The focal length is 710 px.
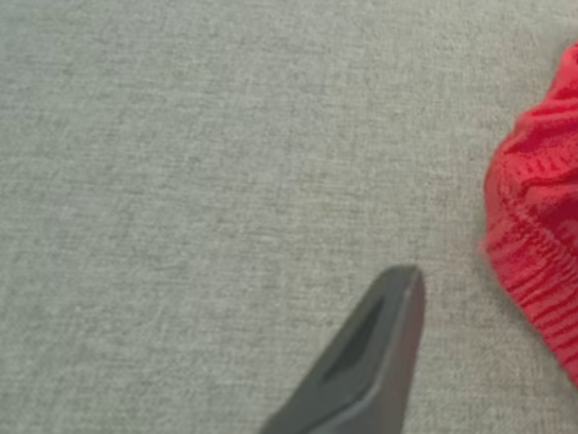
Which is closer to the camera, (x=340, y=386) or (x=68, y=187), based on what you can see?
(x=340, y=386)

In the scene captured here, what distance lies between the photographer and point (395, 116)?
206mm

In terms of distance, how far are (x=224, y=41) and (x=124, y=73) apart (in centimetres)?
3.0

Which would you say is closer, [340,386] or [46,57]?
[340,386]

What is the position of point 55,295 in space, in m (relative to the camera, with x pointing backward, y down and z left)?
(-0.172, 0.017, 0.047)

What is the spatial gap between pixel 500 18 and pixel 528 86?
0.143 ft

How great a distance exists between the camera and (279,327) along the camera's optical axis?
159 mm

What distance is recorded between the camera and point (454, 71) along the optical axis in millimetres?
220

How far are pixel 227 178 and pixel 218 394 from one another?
0.201 ft

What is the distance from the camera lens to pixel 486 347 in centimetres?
14.9

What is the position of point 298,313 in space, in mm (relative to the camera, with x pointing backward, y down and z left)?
(-161, 21, -2)

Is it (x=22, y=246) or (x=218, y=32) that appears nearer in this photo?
(x=22, y=246)

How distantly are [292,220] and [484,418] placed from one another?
6.9 cm

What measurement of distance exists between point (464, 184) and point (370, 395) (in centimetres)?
11.2

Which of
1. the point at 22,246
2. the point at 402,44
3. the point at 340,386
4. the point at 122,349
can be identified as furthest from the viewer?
the point at 402,44

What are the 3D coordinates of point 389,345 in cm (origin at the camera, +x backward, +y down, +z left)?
(-8.9, 1.6, -1.2)

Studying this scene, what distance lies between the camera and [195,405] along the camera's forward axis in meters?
0.149

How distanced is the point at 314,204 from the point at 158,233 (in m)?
0.036

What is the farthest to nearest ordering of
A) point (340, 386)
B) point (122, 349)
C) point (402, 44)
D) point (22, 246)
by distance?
point (402, 44) → point (22, 246) → point (122, 349) → point (340, 386)

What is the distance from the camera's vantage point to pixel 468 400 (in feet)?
0.463

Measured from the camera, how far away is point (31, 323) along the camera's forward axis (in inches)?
6.59

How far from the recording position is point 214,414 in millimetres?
147

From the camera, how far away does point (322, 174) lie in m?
0.190
